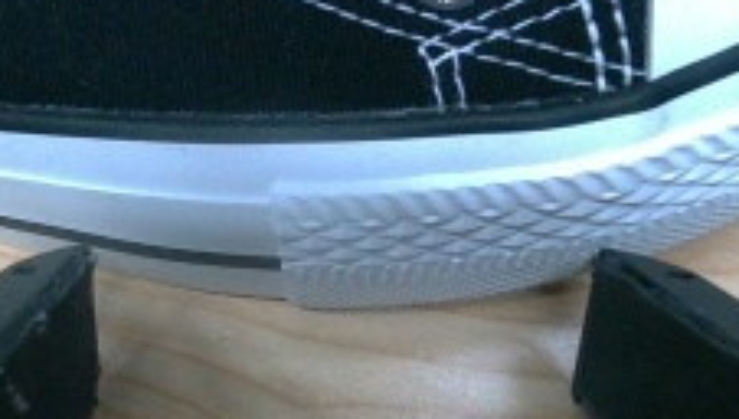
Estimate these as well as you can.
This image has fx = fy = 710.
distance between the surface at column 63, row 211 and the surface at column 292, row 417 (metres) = 0.043
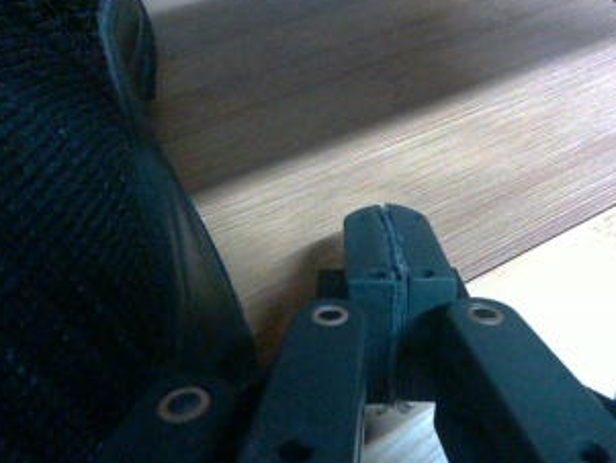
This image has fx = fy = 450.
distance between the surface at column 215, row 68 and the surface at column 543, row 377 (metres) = 0.145
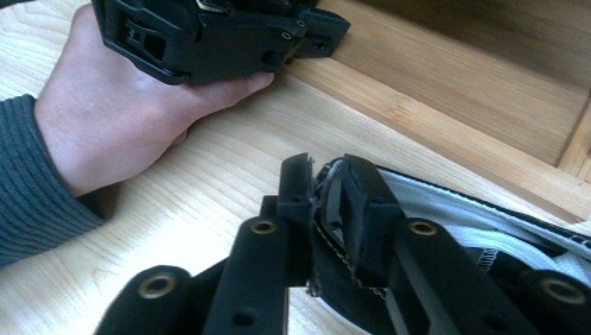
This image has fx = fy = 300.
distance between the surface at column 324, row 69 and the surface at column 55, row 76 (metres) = 0.150
